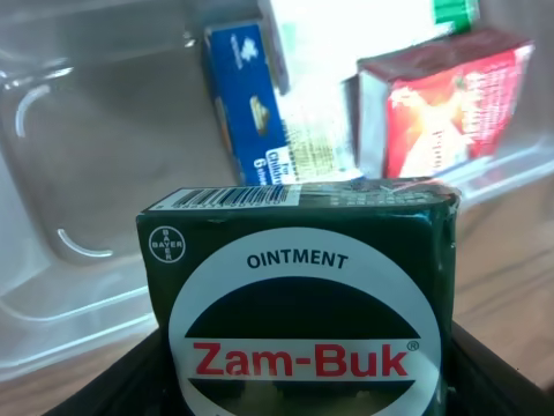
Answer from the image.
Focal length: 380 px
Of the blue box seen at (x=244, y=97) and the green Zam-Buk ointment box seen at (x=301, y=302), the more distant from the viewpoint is the blue box.
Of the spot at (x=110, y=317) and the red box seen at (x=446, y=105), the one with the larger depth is the spot at (x=110, y=317).
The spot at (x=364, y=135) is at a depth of 20.0 cm.
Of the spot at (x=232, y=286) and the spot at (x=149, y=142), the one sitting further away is the spot at (x=149, y=142).
